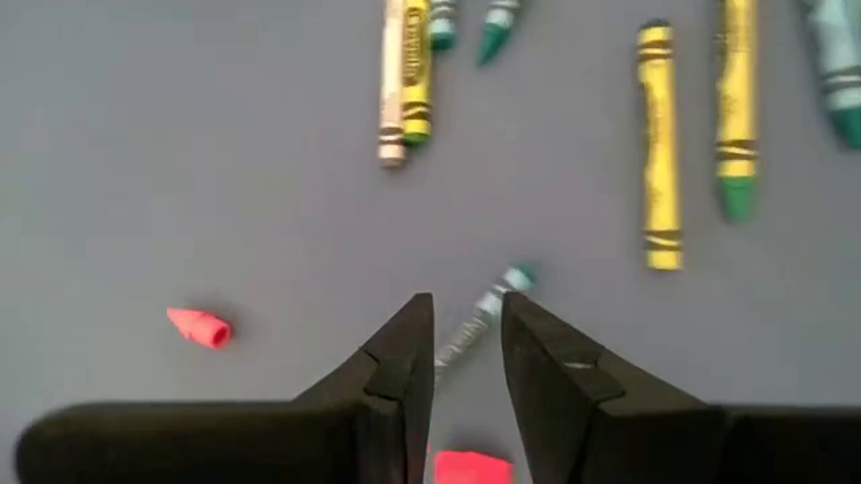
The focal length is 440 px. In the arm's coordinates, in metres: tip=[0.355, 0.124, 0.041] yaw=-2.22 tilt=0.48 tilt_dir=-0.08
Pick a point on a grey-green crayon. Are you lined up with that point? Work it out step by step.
Grey-green crayon: pixel (491, 303)
Spot straight below the gripper: (495, 298)
Error right in the image ≈ -0.002 m
Error up in the image ≈ -0.002 m
Image right, in the arm's axes = (cos(yaw), sin(yaw)) = (cos(-2.22), sin(-2.22)) = (-0.605, -0.797)
Image up, in the arm's axes = (-sin(yaw), cos(yaw)) = (0.797, -0.605)
Move = error right * image right + error up * image up = -0.002 * (-0.605, -0.797) + (-0.002) * (0.797, -0.605) = (0.000, 0.003) m
Target = tip + move = (0.355, 0.124) + (0.000, 0.003) = (0.355, 0.127) m
Distance to move = sqrt(0.000^2 + 0.003^2) = 0.003 m
Lined up (within 0.02 m)? 0.003 < 0.02, so yes
